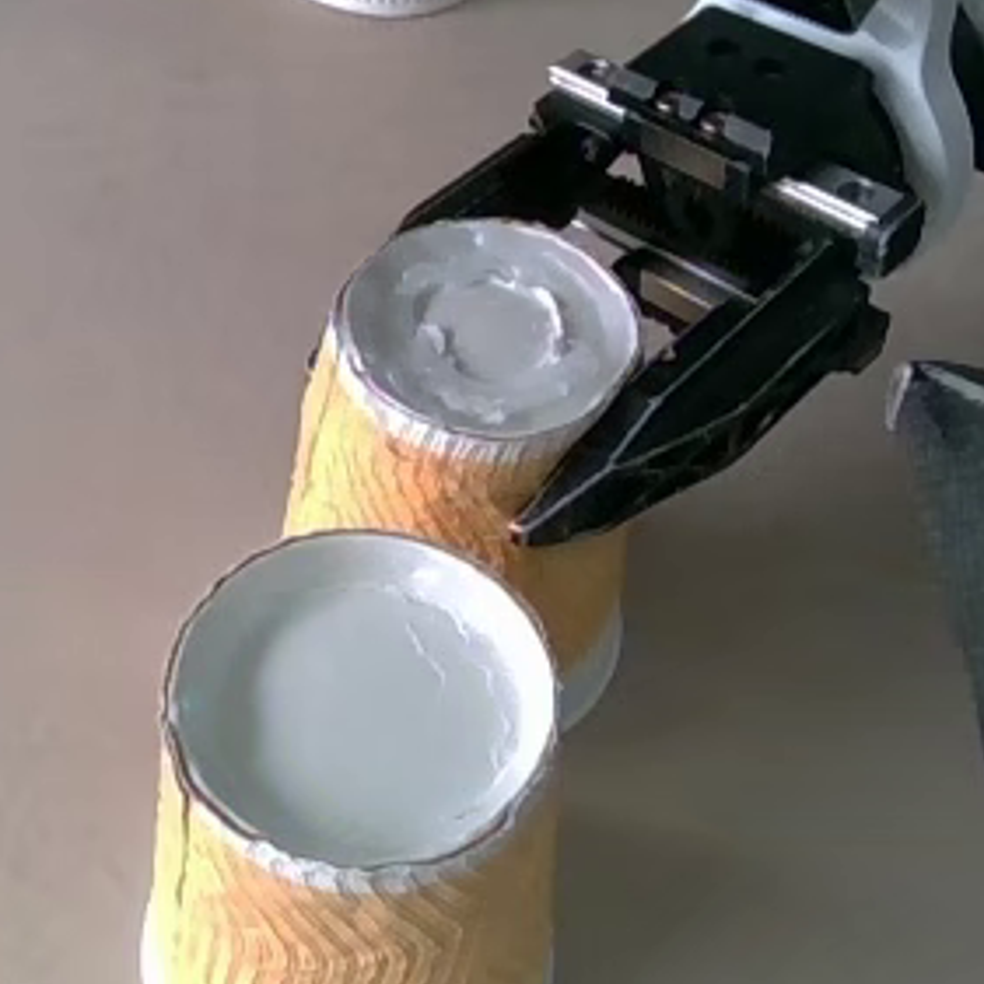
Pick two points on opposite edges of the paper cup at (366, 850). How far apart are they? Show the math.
Actual span ≈ 5.6 cm
Endpoints: (159, 833), (550, 866)
Span in the image = √((550 − 159)² + (866 − 833)²) = 392 px
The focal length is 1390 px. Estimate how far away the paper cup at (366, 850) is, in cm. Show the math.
Depth = focal length × actual span ÷ span in the image = 1390 × 5.6 ÷ 392 = 19.9 cm
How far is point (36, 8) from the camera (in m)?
0.448
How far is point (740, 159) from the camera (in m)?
0.245
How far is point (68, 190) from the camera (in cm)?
38.3
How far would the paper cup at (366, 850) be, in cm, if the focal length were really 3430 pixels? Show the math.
Depth = focal length × actual span ÷ span in the image = 3430 × 5.6 ÷ 392 = 49.0 cm
